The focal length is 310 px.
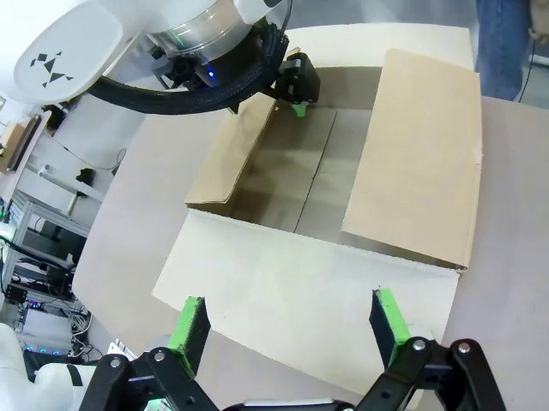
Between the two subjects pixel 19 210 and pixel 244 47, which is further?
pixel 19 210

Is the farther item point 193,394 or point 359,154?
point 359,154

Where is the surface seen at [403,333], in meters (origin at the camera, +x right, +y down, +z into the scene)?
(0.047, 0.044, 0.103)

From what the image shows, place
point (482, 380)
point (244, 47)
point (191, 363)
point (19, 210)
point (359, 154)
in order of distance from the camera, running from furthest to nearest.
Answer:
1. point (19, 210)
2. point (359, 154)
3. point (244, 47)
4. point (191, 363)
5. point (482, 380)

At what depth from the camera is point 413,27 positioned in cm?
39.0

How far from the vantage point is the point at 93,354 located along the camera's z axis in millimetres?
1734

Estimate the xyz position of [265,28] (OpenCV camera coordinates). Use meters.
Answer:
(-0.010, -0.150, 0.221)

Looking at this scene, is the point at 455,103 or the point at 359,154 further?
the point at 359,154

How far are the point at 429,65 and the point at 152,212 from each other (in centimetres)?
55.5

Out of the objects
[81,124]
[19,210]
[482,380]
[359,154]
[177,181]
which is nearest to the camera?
[482,380]

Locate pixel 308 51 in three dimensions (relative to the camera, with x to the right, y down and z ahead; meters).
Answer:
(0.050, -0.259, 0.448)

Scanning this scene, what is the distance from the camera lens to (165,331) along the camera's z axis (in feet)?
1.587

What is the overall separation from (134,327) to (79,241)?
175.2cm

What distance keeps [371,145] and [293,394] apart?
32.1 cm

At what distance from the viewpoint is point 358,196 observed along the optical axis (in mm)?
277

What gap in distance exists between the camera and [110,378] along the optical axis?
78mm

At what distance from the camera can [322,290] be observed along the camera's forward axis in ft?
0.980

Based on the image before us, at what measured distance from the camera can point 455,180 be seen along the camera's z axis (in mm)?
264

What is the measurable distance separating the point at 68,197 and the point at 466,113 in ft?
10.387

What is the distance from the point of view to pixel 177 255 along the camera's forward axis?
395 mm

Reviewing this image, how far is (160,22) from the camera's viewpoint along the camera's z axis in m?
0.175

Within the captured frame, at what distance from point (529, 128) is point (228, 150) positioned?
1.468 feet

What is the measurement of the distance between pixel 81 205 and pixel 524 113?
9.964 feet
